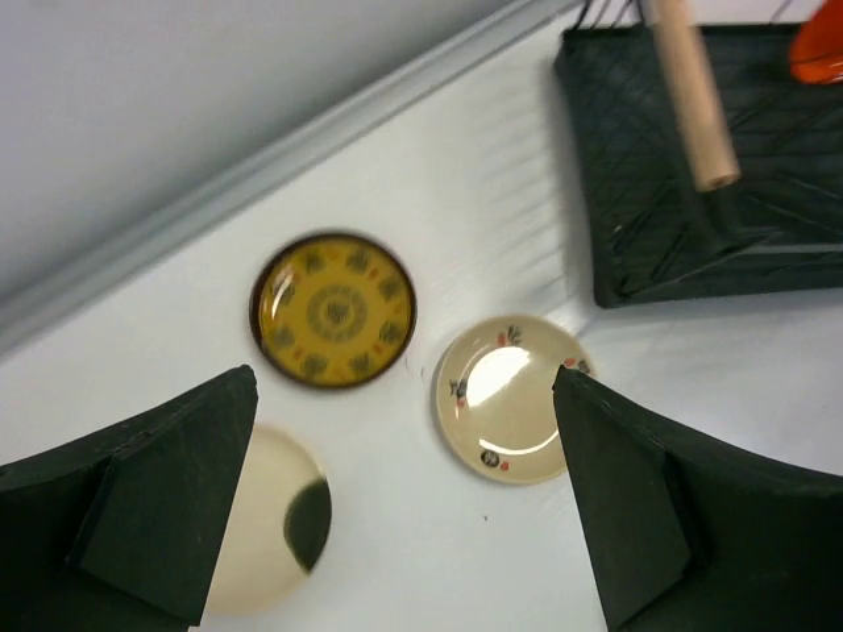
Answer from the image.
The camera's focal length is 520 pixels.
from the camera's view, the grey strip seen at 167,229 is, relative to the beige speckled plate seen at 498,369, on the left.
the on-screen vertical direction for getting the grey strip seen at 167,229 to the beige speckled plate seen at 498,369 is down
